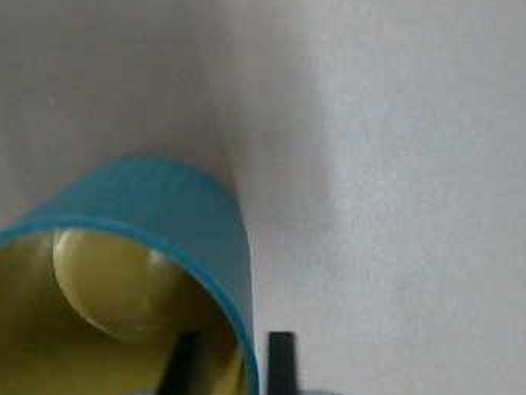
how much to move the arm left or right and up or down so it lines up with the cup at (156, 224)
Options: left by 2.0 centimeters, down by 4.0 centimeters | left by 2.0 centimeters, up by 4.0 centimeters
=> left by 2.0 centimeters, up by 4.0 centimeters
